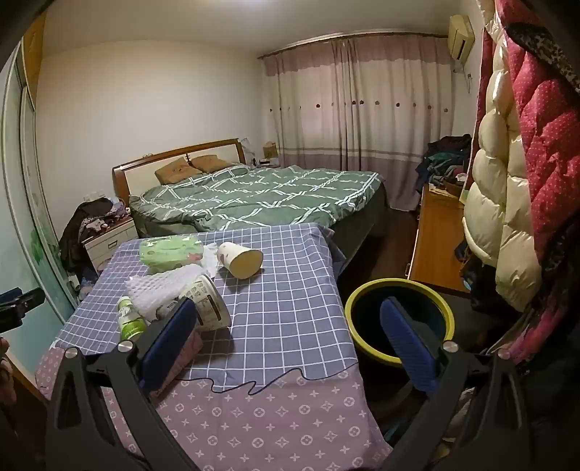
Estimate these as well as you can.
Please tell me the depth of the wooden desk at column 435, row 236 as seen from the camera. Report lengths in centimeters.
90
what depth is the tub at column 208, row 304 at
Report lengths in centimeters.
28
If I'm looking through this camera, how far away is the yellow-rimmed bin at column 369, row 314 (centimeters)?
49
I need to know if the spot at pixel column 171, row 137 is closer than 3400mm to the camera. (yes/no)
yes
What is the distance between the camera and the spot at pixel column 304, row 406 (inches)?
8
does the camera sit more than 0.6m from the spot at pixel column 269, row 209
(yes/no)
yes
